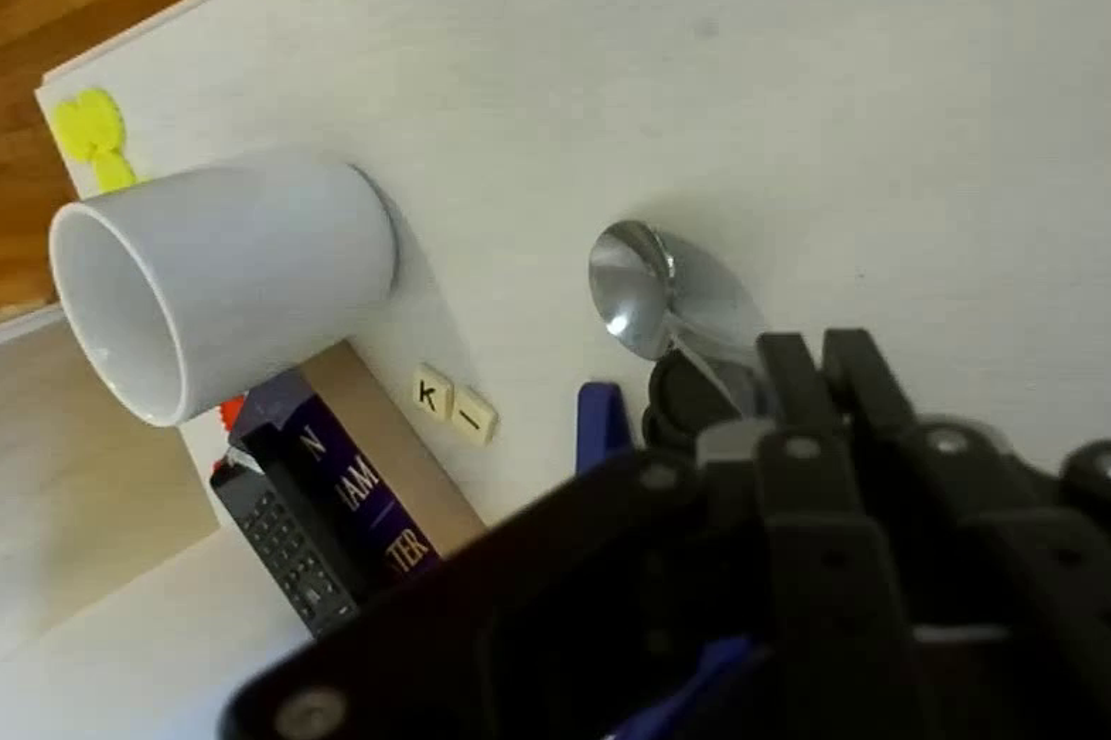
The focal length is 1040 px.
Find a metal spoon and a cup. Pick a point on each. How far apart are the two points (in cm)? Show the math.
Metal spoon: at (631, 256), depth ≈ 32.0 cm
Cup: at (222, 263), depth ≈ 33.5 cm
Gap in the image plane ≈ 13.2 cm
Depth gap = 33.5 - 32.0 = 1.5 cm
Straight-line distance = √(gap in the image plane² + depth gap²) = √(13.2² + 1.5²) = 13.3 cm
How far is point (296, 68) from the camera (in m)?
0.409
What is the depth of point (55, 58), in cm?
212.3
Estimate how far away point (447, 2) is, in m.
0.340
